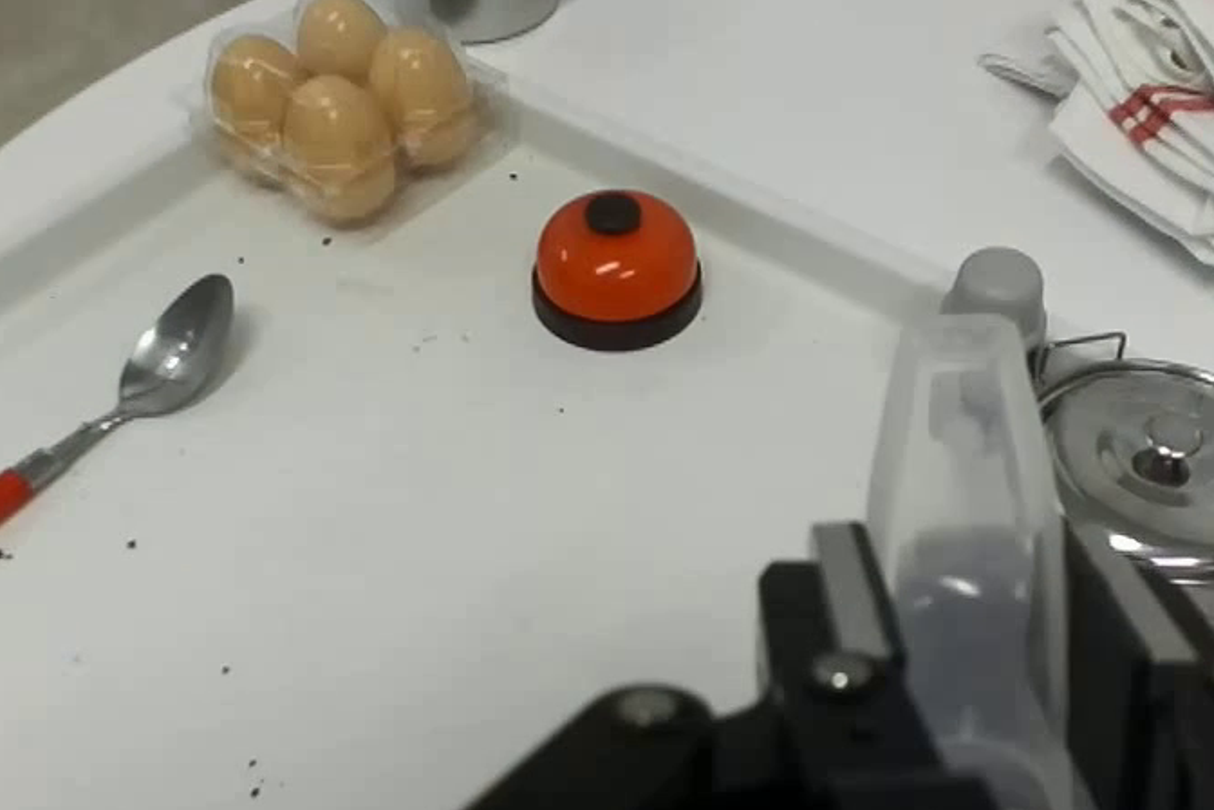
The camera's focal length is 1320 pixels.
Looking at the orange bell, how wide is it?
Options: 9.8 cm | 14.6 cm | 6.5 cm

6.5 cm

What depth would a depth sensor at the camera report for the lidded pot?
Options: 42.8 cm | 74.0 cm

42.8 cm

Not the pixel distance, the real one: how far is the lidded pot located at (1178, 474) from the spoon located at (15, 463)?
Options: 41.7 cm | 58.6 cm

41.7 cm

So how far away from us is the orange bell in this picture?
Options: 33.2 cm | 78.3 cm | 51.0 cm | 120.3 cm

51.0 cm

